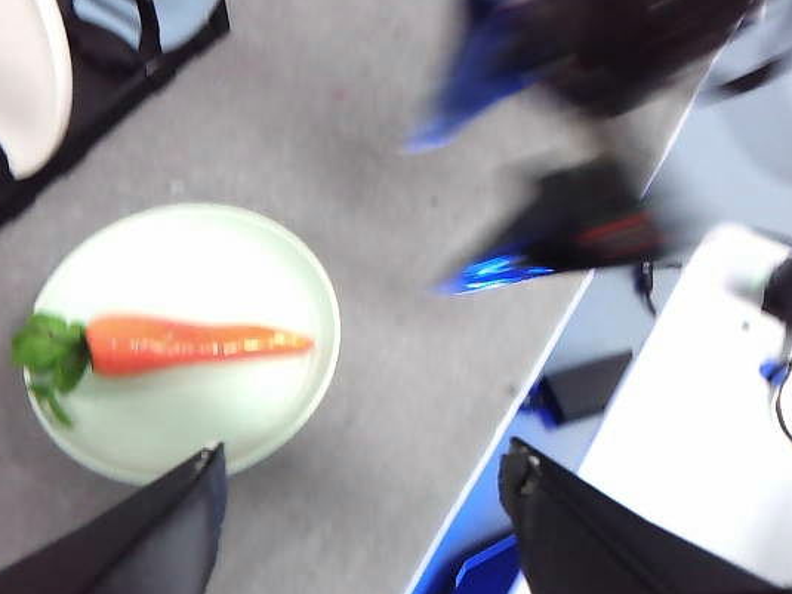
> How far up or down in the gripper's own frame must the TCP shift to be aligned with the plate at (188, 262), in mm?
53mm down
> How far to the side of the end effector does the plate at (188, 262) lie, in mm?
126mm left
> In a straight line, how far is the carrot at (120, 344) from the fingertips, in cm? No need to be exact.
~32cm
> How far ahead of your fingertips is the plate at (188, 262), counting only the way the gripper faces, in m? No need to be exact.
~0.35m
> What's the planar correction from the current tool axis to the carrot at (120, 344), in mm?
150mm left, 83mm down
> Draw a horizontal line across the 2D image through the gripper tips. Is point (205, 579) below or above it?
below
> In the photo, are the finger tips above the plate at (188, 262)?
no
